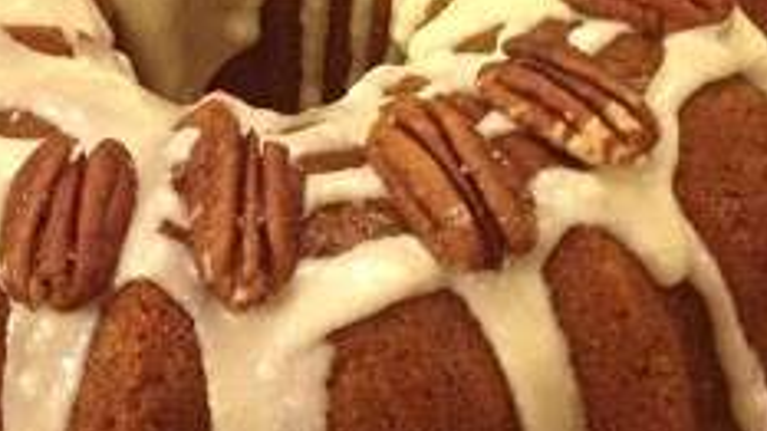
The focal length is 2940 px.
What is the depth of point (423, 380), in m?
0.482
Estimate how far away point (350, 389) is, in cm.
48.0
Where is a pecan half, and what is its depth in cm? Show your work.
Pixel: (241, 208)
Endpoints: (222, 103), (258, 301)
Span in pixels = √((258 - 222)² + (301 - 103)²) = 201 px
True span ≈ 3.3 cm
Depth = focal length · true span / span in pixels = 2940 · 3.3 / 201 = 48.3 cm
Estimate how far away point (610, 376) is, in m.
0.497
